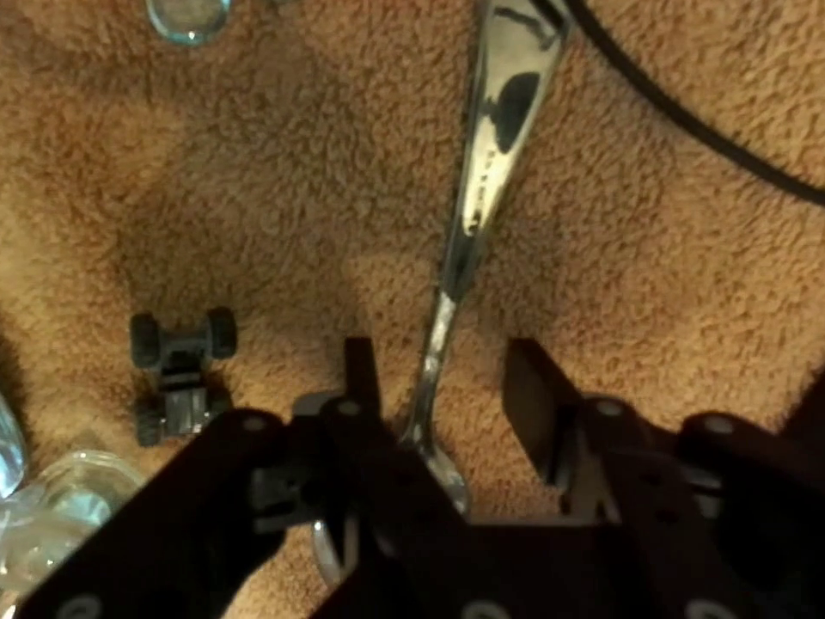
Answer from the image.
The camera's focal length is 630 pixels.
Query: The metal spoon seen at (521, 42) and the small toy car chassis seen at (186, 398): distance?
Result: 119 mm.
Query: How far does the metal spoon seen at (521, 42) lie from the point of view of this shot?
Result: 146 mm.
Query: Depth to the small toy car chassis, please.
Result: 164 mm.
